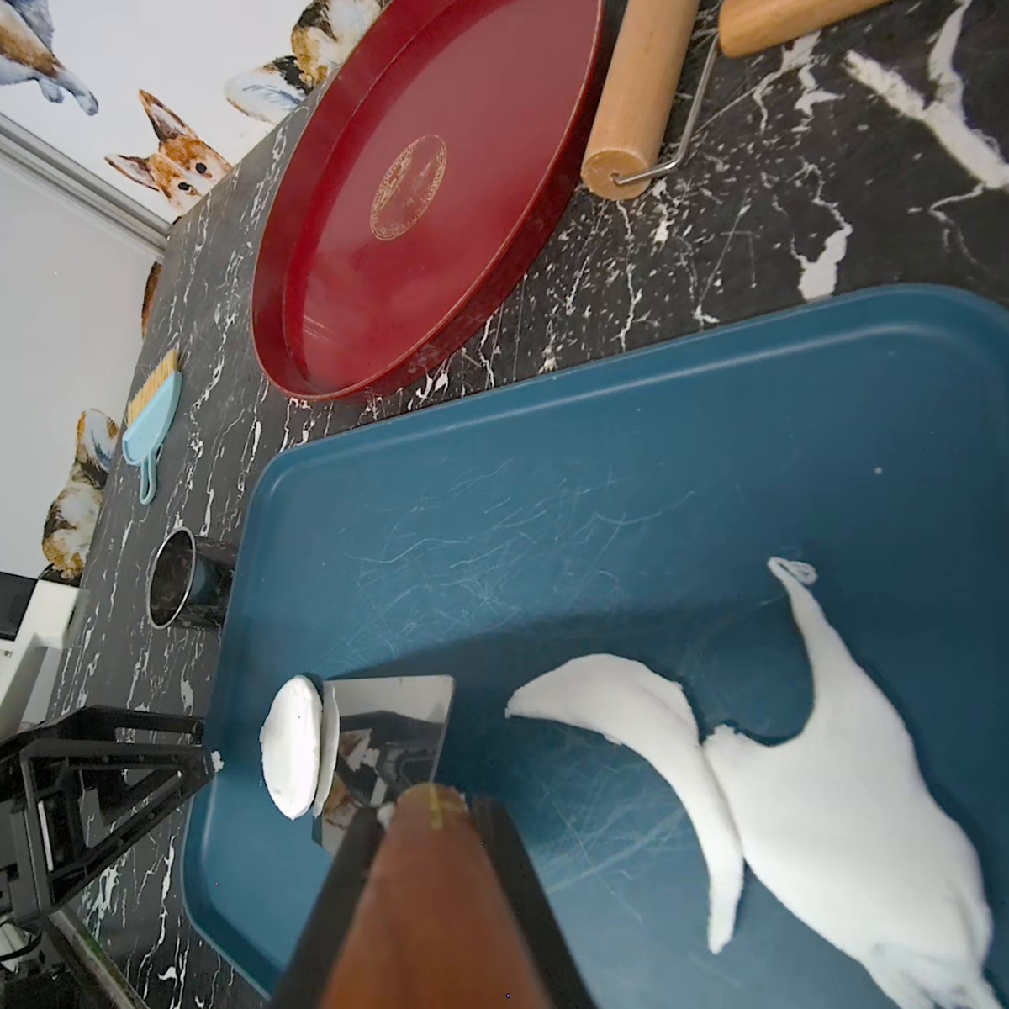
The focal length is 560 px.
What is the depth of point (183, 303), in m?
0.656
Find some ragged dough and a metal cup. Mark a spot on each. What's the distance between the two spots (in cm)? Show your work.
Ragged dough: at (857, 849), depth ≈ 14.5 cm
Metal cup: at (190, 573), depth ≈ 39.2 cm
Difference across the image ≈ 28.0 cm
Depth difference = 39.2 - 14.5 = 24.7 cm
Distance = √(difference across the image² + depth difference²) = √(28.0² + 24.7²) = 37.3 cm
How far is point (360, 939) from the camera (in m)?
0.060
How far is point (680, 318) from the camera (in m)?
0.224
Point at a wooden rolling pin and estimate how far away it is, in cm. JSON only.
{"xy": [638, 60], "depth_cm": 23.6}
